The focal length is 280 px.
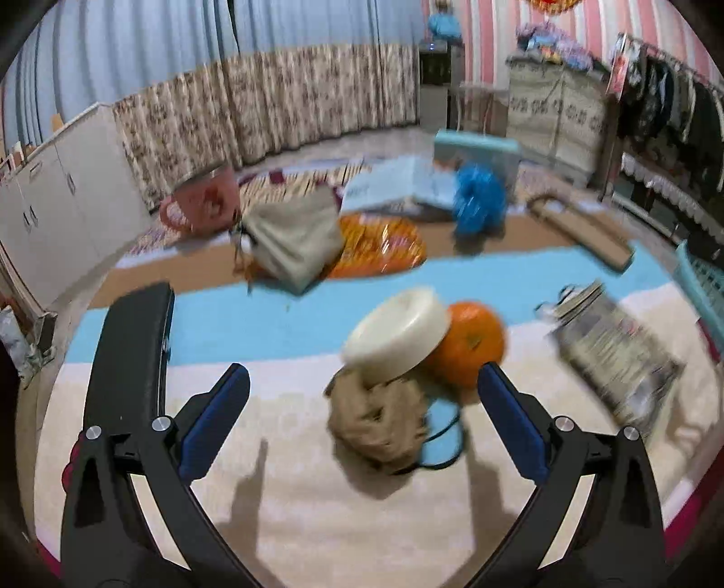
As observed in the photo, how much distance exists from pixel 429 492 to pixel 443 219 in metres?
0.249

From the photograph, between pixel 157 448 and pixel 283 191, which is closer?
pixel 157 448

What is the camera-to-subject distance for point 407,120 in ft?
8.529

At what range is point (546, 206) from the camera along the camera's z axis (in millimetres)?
292

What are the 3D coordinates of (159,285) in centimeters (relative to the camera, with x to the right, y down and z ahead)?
(-18.5, -0.2, 20.8)

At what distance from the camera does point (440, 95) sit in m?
2.189

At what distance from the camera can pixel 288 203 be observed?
224mm

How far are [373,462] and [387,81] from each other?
2993mm

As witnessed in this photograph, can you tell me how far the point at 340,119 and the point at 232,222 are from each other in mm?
2487

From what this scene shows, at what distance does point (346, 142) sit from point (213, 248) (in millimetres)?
2349

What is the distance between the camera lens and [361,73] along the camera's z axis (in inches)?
80.91

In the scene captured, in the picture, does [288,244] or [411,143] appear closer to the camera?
[288,244]

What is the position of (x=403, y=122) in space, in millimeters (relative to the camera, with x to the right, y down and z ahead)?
(450, -1769, 2609)

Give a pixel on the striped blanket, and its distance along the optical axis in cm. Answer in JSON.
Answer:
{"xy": [281, 507], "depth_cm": 10.0}

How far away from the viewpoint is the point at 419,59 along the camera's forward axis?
2098 mm

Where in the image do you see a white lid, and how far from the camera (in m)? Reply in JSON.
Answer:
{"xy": [398, 335], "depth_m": 0.117}

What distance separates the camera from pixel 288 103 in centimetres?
190.9

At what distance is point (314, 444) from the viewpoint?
0.413ft

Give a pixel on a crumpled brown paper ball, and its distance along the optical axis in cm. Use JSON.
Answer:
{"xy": [378, 421], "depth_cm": 10.4}

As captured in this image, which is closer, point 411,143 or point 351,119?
point 411,143

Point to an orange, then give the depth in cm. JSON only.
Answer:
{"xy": [471, 344], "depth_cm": 12.8}
